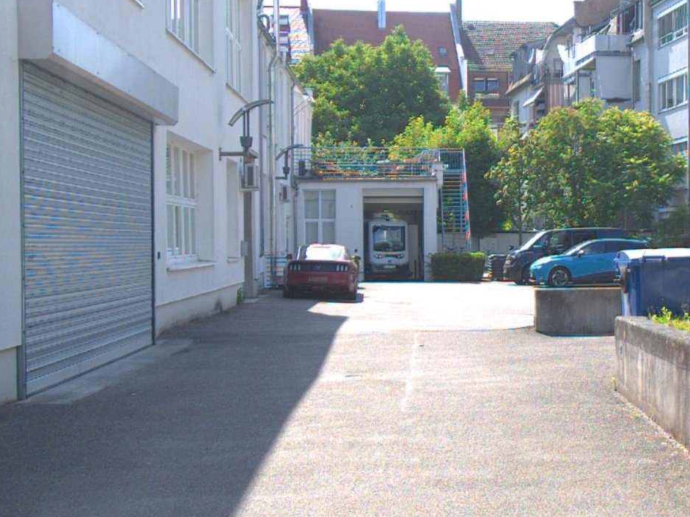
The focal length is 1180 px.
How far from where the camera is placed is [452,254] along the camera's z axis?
5348 cm

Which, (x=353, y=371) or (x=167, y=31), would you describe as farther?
(x=167, y=31)

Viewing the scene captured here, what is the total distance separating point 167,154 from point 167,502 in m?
12.2

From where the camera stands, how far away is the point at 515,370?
14.0 metres

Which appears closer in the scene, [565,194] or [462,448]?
[462,448]

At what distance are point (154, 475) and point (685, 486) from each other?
11.8 ft

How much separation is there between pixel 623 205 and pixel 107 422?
140ft

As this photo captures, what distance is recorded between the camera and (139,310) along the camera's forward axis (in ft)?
56.5

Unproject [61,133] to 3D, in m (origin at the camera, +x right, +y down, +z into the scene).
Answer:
(-3.09, -1.30, 13.41)

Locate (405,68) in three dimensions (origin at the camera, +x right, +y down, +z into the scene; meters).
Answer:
(4.11, -12.18, 79.53)

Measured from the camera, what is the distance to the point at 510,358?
15256 millimetres

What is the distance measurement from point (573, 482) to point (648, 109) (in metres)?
53.6

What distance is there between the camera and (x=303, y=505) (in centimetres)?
727

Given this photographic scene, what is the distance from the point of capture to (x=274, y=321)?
22.6 m

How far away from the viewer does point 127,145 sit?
16517 mm

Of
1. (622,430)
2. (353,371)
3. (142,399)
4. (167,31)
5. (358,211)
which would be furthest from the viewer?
(358,211)

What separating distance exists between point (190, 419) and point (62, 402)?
6.53 feet

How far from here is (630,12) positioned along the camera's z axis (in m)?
63.2

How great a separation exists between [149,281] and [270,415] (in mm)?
7457

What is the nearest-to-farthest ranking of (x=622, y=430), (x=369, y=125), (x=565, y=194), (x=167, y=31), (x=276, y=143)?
(x=622, y=430) → (x=167, y=31) → (x=276, y=143) → (x=565, y=194) → (x=369, y=125)

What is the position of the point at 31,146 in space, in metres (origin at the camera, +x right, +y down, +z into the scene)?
(-3.14, -1.07, 12.35)

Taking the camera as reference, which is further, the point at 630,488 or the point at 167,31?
the point at 167,31

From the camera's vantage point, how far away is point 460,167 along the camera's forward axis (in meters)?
58.5
